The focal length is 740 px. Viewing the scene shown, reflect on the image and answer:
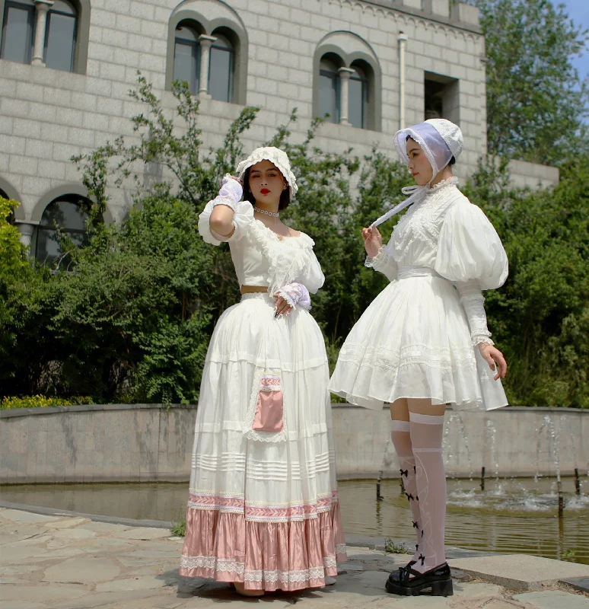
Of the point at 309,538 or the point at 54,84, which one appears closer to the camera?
the point at 309,538

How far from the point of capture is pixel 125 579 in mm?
3803

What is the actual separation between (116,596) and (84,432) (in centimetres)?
632

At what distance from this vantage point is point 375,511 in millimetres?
7477

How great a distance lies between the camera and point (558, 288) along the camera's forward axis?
536 inches

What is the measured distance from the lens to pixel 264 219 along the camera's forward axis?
410 cm

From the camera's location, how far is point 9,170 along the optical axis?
12969 millimetres

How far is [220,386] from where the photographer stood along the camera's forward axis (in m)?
3.69

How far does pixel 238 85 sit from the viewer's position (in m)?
15.1

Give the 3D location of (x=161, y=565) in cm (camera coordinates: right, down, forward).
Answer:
(-74, 145, 414)

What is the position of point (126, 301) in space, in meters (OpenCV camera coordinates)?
(-2.33, -0.05, 10.32)

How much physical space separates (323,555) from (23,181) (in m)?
11.2

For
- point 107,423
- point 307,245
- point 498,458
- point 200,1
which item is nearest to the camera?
point 307,245

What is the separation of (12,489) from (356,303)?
22.8 feet

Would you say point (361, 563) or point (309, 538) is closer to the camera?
point (309, 538)

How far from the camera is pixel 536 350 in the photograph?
14305 millimetres

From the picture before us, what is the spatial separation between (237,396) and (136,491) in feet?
18.6

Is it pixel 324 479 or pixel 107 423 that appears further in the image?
pixel 107 423

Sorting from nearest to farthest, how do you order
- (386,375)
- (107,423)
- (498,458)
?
1. (386,375)
2. (107,423)
3. (498,458)

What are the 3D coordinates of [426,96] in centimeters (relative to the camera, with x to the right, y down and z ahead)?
(336, -530, 1894)

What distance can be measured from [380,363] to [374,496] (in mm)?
5480

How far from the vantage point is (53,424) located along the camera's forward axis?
931 cm

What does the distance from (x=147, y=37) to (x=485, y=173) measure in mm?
7685
